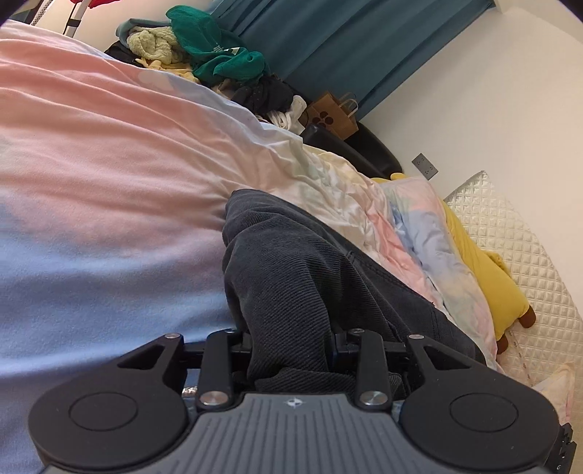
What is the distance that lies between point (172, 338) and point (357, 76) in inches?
77.66

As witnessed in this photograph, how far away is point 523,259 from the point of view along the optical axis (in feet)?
2.894

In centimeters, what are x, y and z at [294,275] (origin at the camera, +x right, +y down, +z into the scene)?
(0.0, 1.0, 12.7)

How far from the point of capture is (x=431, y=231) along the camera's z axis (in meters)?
0.825

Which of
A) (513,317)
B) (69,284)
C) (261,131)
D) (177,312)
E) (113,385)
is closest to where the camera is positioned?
(113,385)

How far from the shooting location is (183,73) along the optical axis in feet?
2.905

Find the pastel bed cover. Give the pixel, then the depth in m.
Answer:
(109, 175), 0.183 m

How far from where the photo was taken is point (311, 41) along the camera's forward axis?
122.9 cm

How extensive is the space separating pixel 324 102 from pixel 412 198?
0.882m

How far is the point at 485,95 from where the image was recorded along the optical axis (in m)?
1.148

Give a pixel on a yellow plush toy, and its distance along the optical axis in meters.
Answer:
(488, 276), 0.840 meters

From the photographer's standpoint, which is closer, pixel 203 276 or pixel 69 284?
pixel 69 284

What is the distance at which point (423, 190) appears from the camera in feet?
3.181

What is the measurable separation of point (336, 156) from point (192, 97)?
1.534 feet

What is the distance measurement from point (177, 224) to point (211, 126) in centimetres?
19.1

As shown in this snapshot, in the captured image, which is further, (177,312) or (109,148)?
(109,148)

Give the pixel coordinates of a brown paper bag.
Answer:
(331, 116)

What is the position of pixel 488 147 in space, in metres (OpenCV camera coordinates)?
(1.084, -0.594, 1.141)

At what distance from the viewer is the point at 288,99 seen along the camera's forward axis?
112.4cm

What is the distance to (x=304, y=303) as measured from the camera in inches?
4.61
